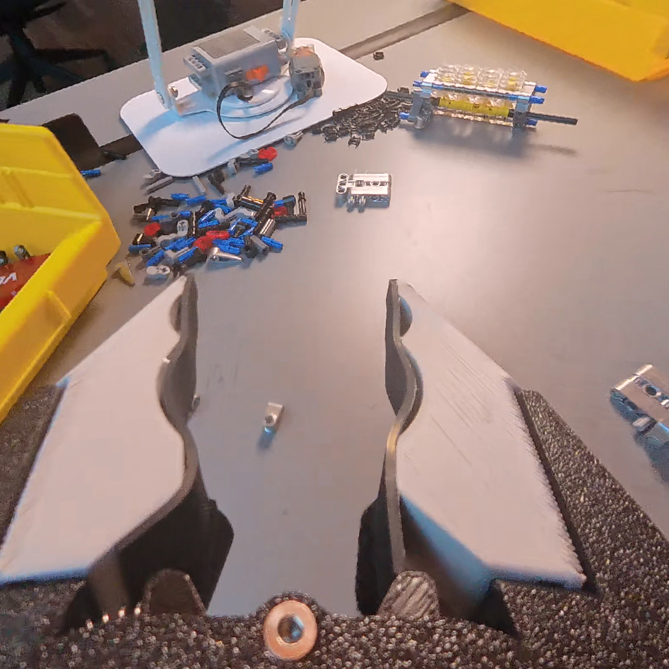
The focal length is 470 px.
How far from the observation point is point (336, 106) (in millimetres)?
423

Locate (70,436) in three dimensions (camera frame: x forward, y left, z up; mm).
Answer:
(78, 46, -18)

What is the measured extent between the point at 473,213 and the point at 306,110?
7.56 inches

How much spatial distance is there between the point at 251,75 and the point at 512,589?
1.520ft

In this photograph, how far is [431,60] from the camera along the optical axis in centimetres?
46.9

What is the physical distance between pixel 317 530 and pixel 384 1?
1.973 ft

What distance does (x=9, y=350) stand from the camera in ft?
0.733

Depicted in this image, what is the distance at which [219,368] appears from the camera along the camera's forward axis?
0.873 ft

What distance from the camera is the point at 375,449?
0.768 ft

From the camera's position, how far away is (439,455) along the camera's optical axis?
80 mm

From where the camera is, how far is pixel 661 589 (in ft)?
0.209

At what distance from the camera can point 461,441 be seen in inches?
3.28

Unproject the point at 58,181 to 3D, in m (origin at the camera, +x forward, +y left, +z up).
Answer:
(0.259, 0.161, 0.089)

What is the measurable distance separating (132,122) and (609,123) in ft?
1.346

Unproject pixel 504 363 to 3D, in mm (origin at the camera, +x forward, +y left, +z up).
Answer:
(259, -89, -16)

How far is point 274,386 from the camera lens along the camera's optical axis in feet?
0.845
